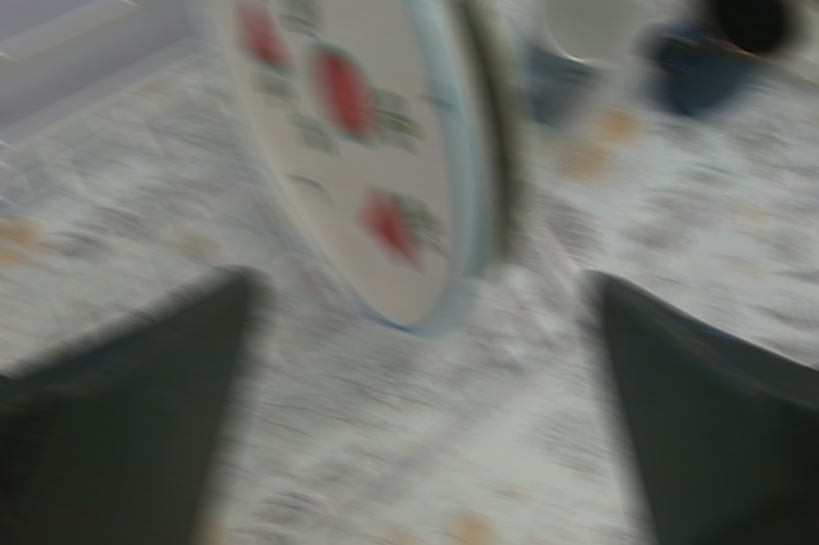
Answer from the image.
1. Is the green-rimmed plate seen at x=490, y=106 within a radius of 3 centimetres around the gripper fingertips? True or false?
false
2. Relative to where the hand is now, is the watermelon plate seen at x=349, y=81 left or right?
left
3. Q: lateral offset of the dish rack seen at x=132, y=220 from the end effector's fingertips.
18.0 centimetres left
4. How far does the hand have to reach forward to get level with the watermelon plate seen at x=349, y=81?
9.5 centimetres
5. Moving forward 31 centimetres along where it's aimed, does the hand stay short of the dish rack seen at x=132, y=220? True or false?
false
